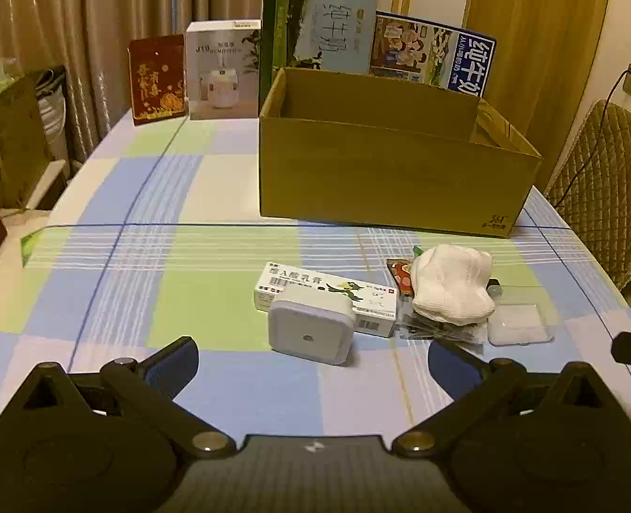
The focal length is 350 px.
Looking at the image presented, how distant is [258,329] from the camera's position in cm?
30.6

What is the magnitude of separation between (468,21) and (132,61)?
727 mm

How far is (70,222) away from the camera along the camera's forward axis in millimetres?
382

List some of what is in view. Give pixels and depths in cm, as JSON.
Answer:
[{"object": "checked tablecloth", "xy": [144, 295], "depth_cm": 31.8}]

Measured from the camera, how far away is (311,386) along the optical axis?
27.0 cm

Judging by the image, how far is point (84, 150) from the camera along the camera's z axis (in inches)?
55.44

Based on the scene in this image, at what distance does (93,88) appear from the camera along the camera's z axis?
125.4cm

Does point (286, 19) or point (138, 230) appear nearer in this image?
point (138, 230)

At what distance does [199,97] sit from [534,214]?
625 mm

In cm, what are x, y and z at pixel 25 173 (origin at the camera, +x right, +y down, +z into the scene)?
(-100.1, -28.4, 88.3)

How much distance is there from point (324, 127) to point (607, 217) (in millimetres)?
867

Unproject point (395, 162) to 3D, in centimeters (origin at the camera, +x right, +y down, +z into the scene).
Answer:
(8.6, -10.1, 36.2)

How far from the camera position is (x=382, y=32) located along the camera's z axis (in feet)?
1.899

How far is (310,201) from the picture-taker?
1.321 feet

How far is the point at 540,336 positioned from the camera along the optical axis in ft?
1.046

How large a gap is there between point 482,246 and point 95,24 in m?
1.637

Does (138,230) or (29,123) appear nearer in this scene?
(138,230)

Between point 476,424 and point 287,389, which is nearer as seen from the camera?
point 476,424
